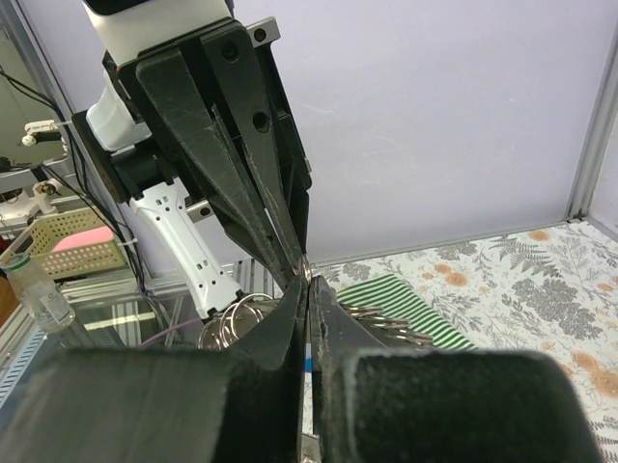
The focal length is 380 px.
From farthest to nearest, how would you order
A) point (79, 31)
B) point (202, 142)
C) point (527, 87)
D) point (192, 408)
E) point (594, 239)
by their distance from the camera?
1. point (594, 239)
2. point (527, 87)
3. point (79, 31)
4. point (202, 142)
5. point (192, 408)

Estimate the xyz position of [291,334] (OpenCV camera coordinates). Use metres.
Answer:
(-0.005, 0.023, 0.088)

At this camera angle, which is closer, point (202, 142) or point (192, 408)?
point (192, 408)

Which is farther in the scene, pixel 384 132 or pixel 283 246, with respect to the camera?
pixel 384 132

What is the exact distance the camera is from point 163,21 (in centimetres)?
16.4

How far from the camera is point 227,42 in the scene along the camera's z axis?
0.165m

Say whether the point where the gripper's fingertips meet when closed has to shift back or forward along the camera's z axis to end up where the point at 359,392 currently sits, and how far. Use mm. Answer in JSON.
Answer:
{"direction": "back", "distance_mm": 117}

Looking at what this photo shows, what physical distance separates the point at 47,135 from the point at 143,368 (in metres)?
2.022

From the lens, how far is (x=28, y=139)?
156.9cm

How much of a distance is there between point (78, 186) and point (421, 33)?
0.695 meters

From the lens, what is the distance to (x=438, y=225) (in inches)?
34.82

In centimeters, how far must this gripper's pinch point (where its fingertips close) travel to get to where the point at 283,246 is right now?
2.9

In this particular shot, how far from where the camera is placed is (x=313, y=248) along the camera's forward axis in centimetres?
89.1

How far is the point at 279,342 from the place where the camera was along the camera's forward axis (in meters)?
0.081

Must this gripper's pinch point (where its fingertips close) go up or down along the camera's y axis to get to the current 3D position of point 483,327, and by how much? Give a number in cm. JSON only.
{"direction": "down", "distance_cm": 13.5}

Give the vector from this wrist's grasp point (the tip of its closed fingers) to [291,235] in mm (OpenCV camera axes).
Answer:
(-9, -19, 23)

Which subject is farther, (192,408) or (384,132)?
(384,132)

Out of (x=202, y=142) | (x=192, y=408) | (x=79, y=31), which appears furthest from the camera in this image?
(x=79, y=31)

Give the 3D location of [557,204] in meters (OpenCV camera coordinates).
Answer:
(0.580, -0.073, 0.886)

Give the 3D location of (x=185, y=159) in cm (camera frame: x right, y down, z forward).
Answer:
(-6.5, -3.9, 19.4)

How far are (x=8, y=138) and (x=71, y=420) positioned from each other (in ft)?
6.866

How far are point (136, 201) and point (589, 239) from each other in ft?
2.817

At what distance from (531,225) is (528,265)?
0.192 metres

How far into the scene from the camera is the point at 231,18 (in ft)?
0.569

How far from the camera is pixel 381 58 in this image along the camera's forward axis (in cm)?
67.6

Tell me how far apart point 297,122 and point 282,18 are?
7.00 inches

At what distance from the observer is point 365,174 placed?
79.7 cm
